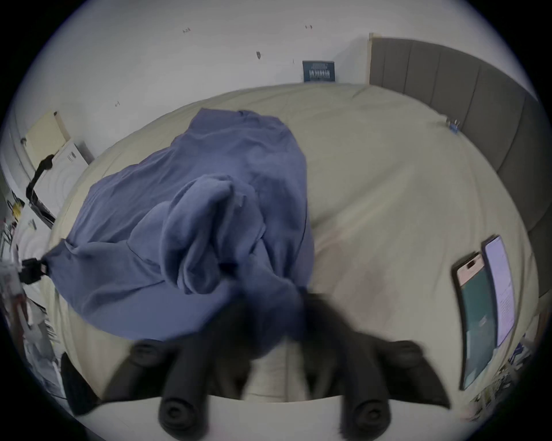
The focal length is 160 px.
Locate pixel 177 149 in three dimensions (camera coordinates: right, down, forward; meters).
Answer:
(-0.175, -0.127, 0.238)

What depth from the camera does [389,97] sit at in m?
0.342

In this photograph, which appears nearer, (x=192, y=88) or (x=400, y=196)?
(x=400, y=196)

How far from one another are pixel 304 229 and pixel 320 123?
0.225 meters

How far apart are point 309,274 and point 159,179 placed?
0.260 metres

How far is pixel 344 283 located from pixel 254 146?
0.204 meters

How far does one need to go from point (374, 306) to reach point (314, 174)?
15.2cm

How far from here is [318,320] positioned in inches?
2.76

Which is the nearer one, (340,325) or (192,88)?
(340,325)

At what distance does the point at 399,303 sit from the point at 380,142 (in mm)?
228

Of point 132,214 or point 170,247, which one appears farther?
point 132,214

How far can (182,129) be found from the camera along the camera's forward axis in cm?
36.2

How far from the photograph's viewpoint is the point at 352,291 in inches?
4.49

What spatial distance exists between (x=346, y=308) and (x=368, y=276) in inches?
1.30

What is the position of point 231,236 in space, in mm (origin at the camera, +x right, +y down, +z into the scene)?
(-31, 11, 111)

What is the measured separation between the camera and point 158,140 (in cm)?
36.4

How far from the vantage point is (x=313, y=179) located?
18.1 cm

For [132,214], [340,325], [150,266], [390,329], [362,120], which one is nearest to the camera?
[340,325]

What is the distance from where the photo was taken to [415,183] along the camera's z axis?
157mm

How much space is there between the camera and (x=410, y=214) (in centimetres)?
13.9

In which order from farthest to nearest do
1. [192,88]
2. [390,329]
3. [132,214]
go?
[192,88], [132,214], [390,329]

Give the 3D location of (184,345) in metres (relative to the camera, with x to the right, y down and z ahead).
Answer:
(-0.039, 0.054, 0.049)

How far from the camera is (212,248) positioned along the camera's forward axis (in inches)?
4.16
